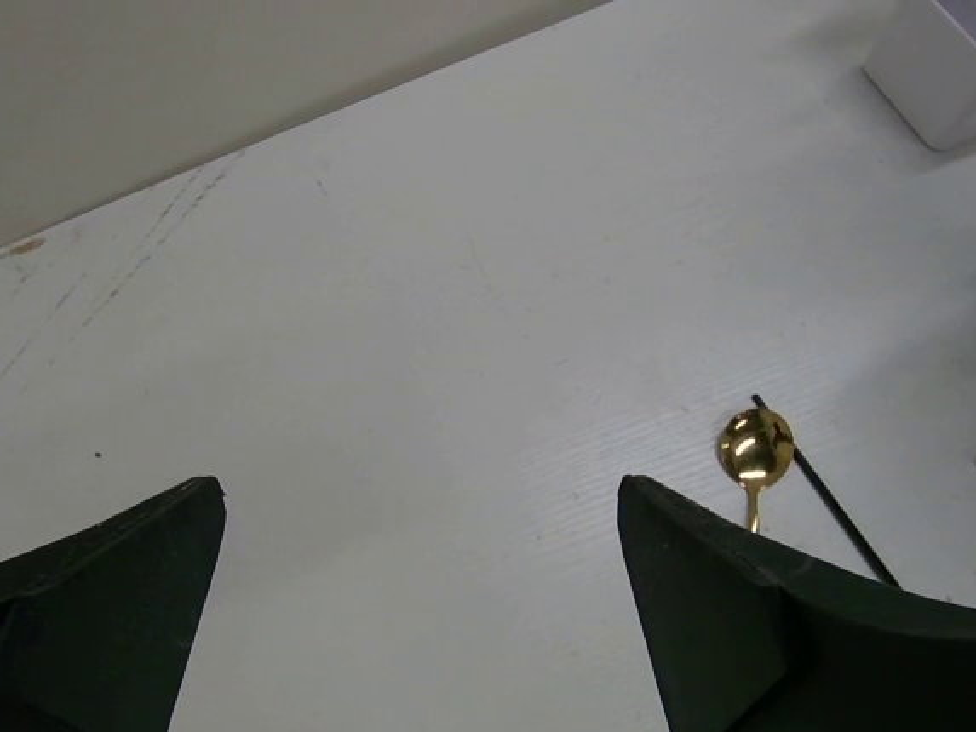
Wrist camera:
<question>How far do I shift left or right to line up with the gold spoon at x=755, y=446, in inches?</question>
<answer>It's 7.6 in to the right.</answer>
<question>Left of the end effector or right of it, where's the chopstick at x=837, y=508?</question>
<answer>Right, as far as I can tell.</answer>
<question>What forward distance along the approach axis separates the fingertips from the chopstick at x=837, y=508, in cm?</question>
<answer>11.8 cm more.</answer>
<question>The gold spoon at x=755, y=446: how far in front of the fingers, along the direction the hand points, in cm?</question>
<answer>The gold spoon at x=755, y=446 is 15.2 cm ahead.</answer>
